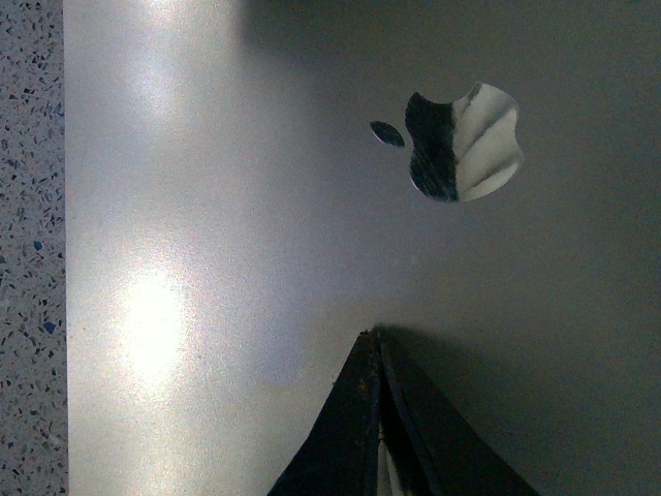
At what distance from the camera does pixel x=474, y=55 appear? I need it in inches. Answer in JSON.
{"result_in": 4.0}
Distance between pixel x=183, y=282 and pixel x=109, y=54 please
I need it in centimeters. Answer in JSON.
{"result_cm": 6.9}
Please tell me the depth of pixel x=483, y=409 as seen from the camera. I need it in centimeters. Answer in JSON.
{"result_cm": 9.9}
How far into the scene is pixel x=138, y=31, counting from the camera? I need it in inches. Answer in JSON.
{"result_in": 4.5}
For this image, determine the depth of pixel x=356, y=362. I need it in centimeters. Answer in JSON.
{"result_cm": 8.5}
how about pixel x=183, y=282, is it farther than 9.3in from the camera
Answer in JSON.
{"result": false}
